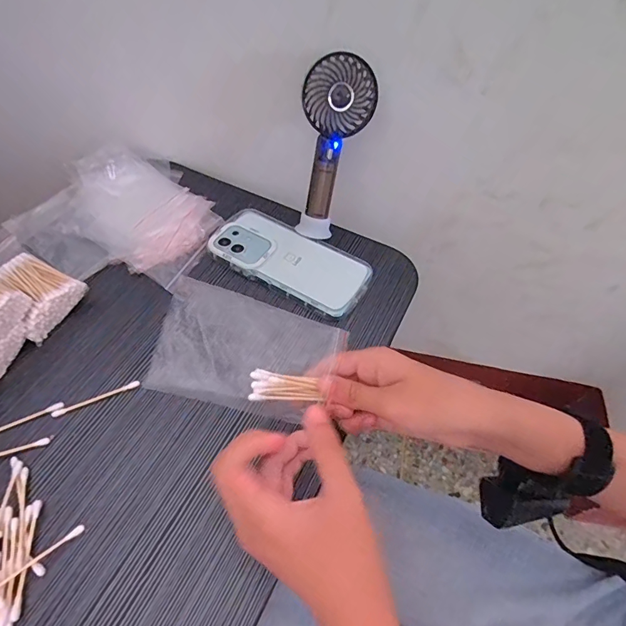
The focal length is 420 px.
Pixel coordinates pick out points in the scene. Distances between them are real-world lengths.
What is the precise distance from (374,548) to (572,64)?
0.43m

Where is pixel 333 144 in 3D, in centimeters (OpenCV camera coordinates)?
(2.1, -16.8, 42.0)

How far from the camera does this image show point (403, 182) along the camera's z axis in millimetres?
505

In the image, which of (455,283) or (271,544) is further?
(455,283)

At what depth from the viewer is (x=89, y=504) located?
0.999 ft

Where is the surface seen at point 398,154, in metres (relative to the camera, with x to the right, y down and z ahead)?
(0.097, -0.179, 0.477)

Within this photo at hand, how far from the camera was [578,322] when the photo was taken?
0.63 metres

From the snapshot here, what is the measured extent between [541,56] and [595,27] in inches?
1.68

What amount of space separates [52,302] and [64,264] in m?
0.08

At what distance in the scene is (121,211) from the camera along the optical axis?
459 mm

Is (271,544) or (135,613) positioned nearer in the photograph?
(271,544)

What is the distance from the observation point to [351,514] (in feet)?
0.79

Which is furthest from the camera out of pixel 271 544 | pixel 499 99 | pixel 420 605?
pixel 499 99

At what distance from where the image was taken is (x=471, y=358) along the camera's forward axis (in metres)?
0.74

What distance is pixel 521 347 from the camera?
0.69 metres

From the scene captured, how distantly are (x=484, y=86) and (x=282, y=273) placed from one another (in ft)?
0.84

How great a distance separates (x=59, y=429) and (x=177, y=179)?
31.5 cm

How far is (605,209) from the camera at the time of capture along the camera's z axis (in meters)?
0.47

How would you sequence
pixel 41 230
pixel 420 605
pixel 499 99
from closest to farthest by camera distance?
pixel 420 605
pixel 499 99
pixel 41 230

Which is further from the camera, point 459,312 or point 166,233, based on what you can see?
point 459,312

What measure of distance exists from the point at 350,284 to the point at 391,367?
152 millimetres

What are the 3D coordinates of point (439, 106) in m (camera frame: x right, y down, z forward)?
(0.124, -0.202, 0.412)

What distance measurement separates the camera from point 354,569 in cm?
22.7
